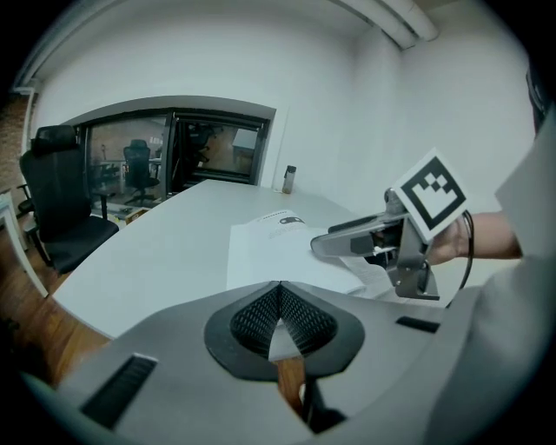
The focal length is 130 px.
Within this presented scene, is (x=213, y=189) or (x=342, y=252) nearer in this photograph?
(x=342, y=252)

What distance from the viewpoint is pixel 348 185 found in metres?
0.880

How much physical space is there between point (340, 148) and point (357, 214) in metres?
0.592

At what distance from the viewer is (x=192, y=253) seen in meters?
0.202

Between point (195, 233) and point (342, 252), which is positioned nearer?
point (342, 252)

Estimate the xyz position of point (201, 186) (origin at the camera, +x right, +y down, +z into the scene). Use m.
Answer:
(-0.417, -0.191, 0.640)

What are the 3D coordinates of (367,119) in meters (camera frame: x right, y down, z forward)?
(0.625, -0.718, 0.676)

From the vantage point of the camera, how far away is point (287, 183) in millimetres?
901

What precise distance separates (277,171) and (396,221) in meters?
0.968

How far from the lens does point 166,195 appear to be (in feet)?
3.488

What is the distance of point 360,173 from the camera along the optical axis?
782mm

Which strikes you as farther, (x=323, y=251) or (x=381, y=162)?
(x=381, y=162)

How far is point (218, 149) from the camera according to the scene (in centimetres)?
132.1

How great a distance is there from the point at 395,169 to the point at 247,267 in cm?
107.1

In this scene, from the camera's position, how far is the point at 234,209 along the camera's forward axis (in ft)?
1.435

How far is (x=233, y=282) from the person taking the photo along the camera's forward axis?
0.561 feet

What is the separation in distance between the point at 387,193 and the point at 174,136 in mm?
1535
